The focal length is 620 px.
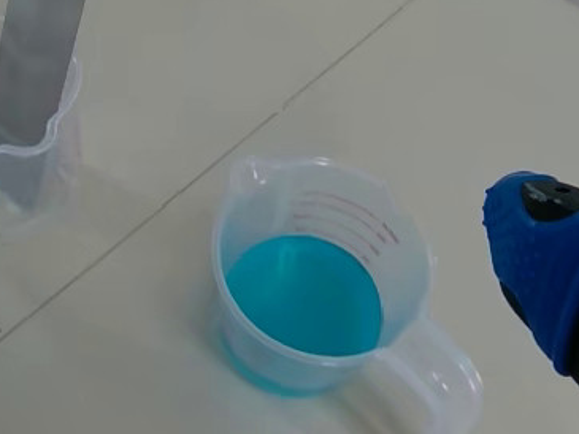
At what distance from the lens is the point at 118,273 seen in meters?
0.327

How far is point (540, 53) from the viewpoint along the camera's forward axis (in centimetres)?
45.1

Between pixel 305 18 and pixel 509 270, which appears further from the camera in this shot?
pixel 305 18

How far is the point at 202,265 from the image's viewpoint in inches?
13.18

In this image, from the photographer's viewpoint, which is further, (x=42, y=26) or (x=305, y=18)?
(x=305, y=18)

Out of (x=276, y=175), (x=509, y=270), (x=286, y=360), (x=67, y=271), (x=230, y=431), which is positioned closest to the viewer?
(x=509, y=270)

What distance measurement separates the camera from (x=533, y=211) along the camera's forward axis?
0.100m

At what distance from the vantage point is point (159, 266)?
332mm

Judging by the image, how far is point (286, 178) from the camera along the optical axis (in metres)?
0.273

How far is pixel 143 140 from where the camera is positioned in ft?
1.223

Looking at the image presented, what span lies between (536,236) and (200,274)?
0.824 feet

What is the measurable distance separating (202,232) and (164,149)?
6.1 centimetres

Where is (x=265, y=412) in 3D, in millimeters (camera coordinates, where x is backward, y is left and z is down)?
(-300, 11, 92)

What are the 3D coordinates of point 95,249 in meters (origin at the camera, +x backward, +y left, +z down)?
(-0.332, 0.103, 0.017)

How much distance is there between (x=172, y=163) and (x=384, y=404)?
7.01 inches

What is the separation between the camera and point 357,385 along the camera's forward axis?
0.312 m

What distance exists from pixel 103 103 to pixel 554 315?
1.117 feet

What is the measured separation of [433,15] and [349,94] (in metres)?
0.110

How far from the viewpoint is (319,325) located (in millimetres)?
308

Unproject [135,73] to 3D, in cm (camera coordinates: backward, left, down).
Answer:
(-40.0, 10.0, -9.4)

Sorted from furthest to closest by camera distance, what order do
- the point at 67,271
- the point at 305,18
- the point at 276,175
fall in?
the point at 305,18
the point at 67,271
the point at 276,175

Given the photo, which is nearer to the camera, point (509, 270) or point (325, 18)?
point (509, 270)

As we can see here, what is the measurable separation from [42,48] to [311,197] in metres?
0.148
